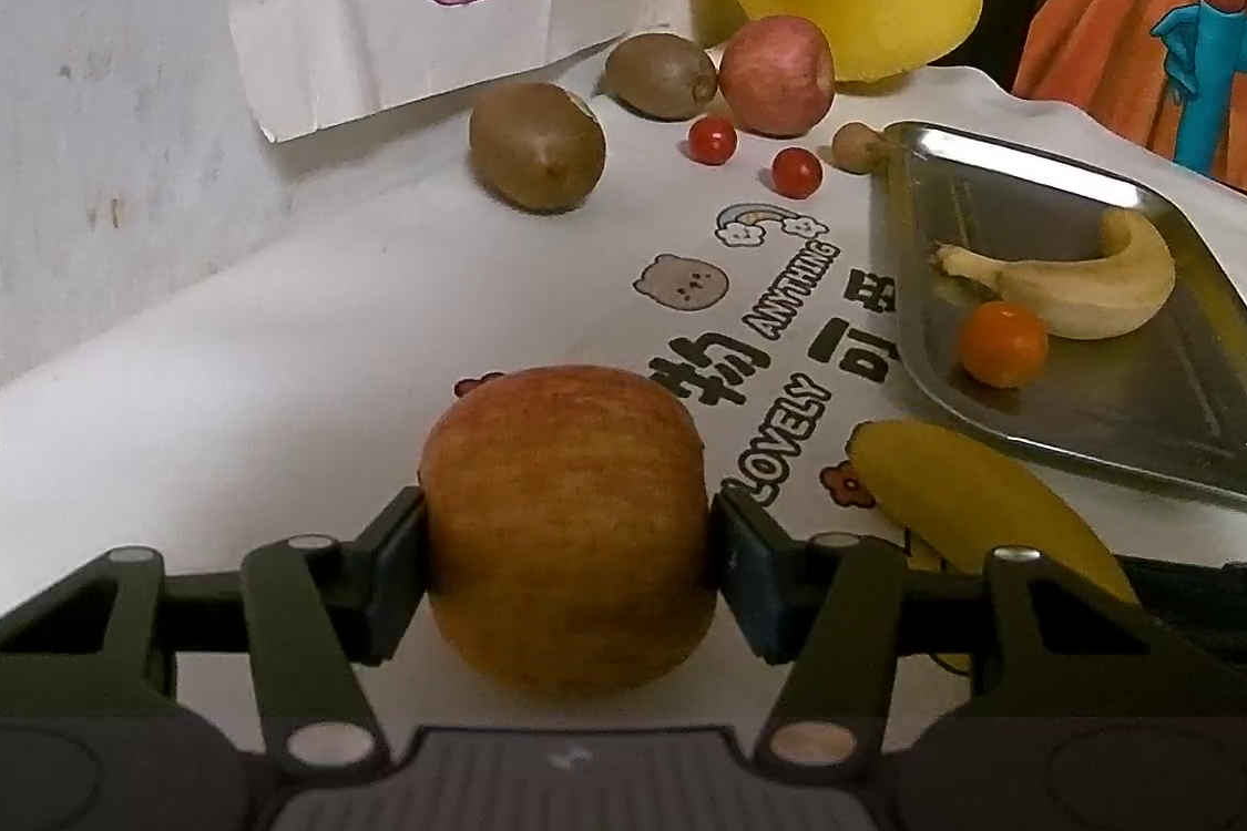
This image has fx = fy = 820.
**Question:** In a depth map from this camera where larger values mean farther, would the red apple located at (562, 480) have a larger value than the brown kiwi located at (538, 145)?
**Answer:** No.

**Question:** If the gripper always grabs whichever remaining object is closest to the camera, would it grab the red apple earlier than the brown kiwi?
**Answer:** Yes.

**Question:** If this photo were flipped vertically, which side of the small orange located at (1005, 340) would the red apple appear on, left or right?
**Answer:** Left.

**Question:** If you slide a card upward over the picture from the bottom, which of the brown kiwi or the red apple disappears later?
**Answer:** The brown kiwi.

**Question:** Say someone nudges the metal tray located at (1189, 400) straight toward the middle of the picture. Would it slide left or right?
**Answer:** Left.

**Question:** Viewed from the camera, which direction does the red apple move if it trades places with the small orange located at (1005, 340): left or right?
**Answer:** Right.

